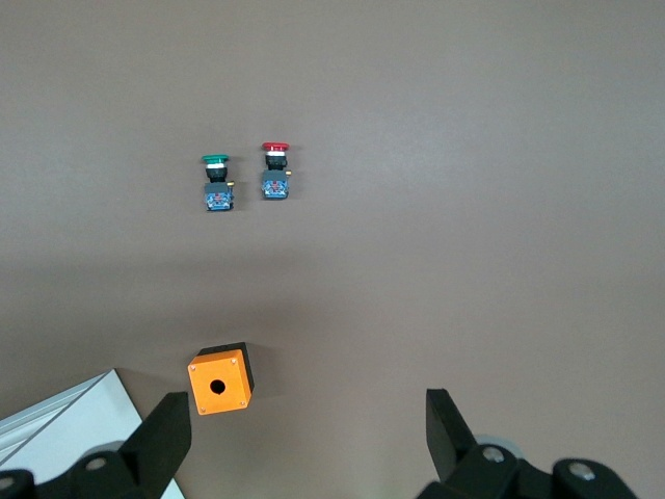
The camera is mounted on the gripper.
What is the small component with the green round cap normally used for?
Pressing to operate a switch
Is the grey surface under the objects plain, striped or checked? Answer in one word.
Plain
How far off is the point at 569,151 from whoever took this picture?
60 cm
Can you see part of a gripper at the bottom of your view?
Yes, black gripper parts show along the bottom edge.
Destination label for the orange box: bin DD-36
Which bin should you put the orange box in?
Bin DD-36
